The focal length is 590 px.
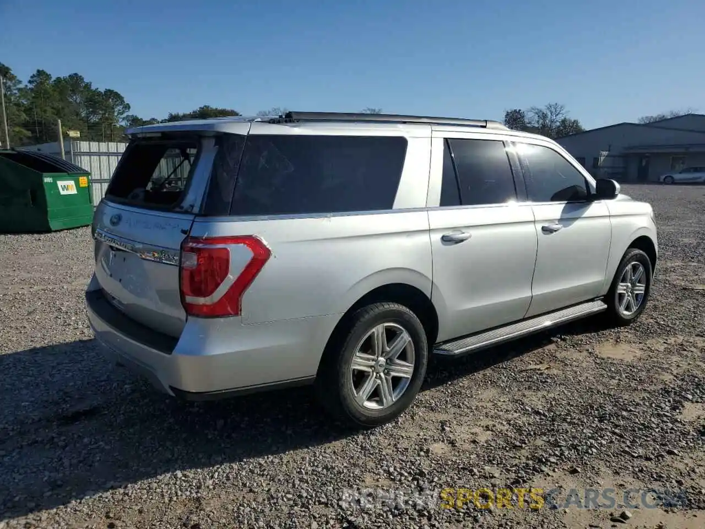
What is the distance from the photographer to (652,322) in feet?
20.4

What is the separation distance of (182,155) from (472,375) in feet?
9.18

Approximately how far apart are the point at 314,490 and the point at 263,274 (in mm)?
1188

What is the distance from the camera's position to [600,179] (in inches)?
213

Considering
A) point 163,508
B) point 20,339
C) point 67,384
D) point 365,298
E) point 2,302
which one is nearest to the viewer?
point 163,508

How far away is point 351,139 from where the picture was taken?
12.2ft

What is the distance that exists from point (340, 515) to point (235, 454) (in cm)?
88

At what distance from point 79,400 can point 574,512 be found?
332 centimetres

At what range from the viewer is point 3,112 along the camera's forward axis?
101 feet

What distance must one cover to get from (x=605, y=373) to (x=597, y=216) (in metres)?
1.42

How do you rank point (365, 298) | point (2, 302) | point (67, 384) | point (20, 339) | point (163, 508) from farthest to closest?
point (2, 302) → point (20, 339) → point (67, 384) → point (365, 298) → point (163, 508)

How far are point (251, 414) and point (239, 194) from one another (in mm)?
1635

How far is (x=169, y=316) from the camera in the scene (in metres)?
3.25

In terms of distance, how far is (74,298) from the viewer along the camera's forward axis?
6.95m

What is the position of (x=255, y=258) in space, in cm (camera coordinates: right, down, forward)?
(-52, -3, 312)

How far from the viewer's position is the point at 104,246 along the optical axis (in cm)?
382

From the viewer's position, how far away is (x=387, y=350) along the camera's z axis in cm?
377

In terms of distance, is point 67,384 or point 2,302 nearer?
point 67,384

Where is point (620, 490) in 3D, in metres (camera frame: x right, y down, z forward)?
(1.44, 1.21, 3.16)

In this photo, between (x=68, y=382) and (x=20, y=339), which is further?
(x=20, y=339)

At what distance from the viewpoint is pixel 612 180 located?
17.5ft

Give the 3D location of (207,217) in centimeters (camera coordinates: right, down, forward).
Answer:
(-76, -24, 308)

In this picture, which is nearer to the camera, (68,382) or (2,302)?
(68,382)
